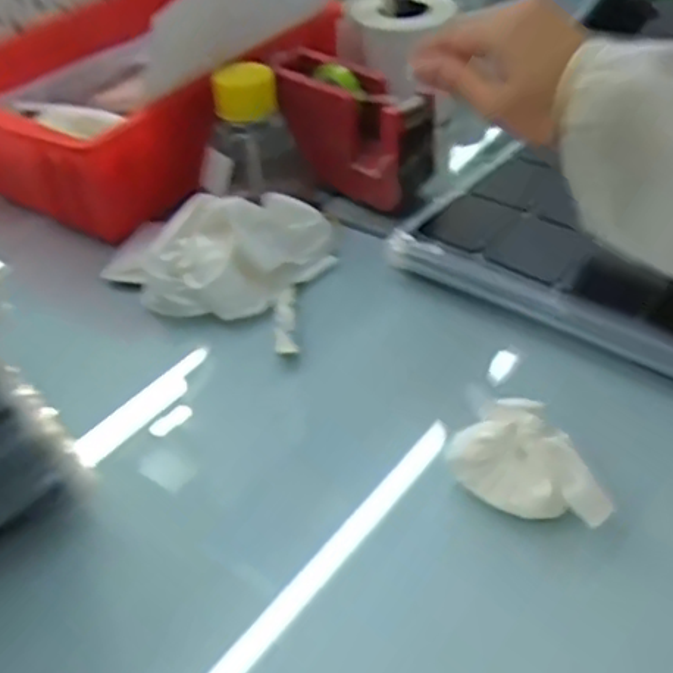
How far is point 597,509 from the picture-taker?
1.274ft

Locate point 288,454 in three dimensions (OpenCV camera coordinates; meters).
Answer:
(-0.080, 0.199, 1.432)

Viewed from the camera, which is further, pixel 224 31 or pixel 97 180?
pixel 224 31

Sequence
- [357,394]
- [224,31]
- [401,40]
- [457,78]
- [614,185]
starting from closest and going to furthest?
[614,185] < [457,78] < [401,40] < [224,31] < [357,394]

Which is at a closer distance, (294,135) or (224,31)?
(294,135)

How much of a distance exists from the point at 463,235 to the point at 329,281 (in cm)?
50.2

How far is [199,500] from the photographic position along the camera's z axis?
147.0 cm

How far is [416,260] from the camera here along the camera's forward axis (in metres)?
0.537

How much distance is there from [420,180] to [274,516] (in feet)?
3.143

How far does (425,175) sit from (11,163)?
0.300 m

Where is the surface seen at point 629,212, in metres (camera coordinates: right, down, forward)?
(0.147, -0.062, 0.428)

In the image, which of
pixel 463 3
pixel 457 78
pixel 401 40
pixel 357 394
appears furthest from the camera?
pixel 357 394

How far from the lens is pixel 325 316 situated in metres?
1.306

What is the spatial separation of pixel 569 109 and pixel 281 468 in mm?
1095

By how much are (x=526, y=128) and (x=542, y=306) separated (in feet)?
0.330

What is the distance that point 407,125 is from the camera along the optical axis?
0.573m

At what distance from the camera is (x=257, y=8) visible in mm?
763

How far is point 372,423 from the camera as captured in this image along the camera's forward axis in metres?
1.374

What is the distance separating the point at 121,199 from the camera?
591 mm

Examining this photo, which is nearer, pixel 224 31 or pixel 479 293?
pixel 479 293

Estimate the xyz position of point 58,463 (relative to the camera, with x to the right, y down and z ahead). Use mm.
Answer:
(-135, 62, 412)

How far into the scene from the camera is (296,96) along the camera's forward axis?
61.2 cm

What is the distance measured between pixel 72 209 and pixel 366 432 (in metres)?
0.854
